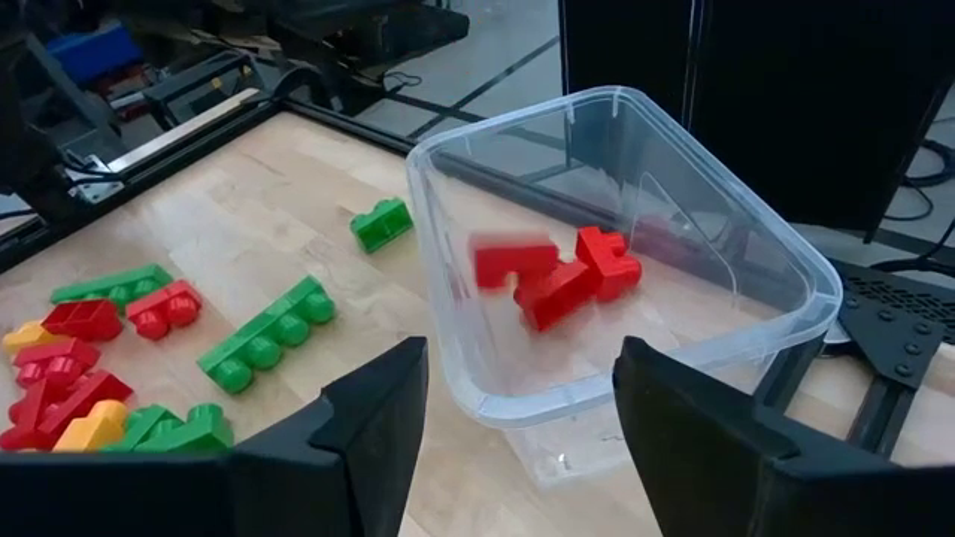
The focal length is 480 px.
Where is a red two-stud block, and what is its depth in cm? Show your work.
Position in the image: (167, 308)
Edge pixels: (156, 292), (173, 325)
Span in the image = sqrt((173 - 156)**2 + (325 - 292)**2) = 37 px
True span ~ 3.9 cm
Depth = focal length * true span / span in the image = 480 * 3.9 / 37 = 50.6 cm
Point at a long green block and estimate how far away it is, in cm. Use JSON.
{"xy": [127, 285], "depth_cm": 53.8}
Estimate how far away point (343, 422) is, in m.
0.064
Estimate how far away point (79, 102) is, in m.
2.592
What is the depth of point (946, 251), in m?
1.330
